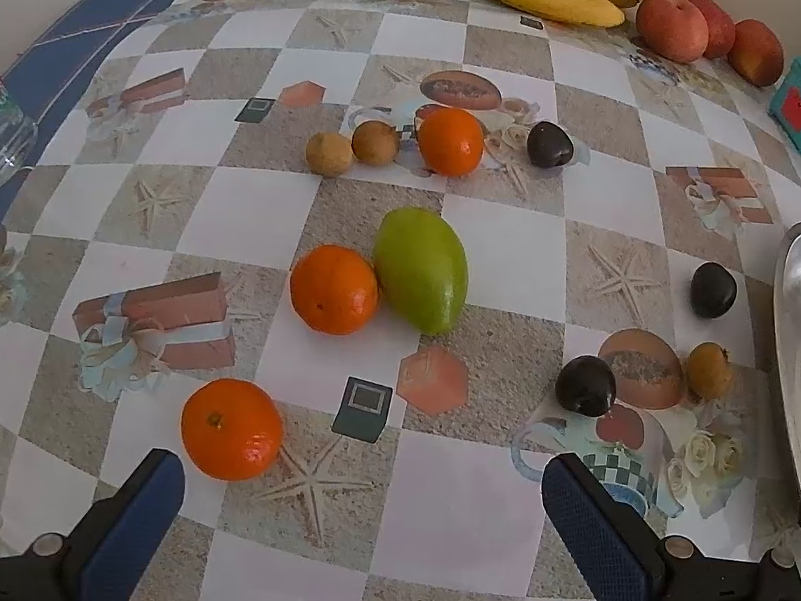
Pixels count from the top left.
Would the tangerine at (229,422) have to shift right in the image to move horizontally toward the green fruit at (420,254)?
=> yes
If you removed whichever of the green fruit at (420,254) or the tangerine at (229,422) is further right in the image, which would remain?
=> the tangerine
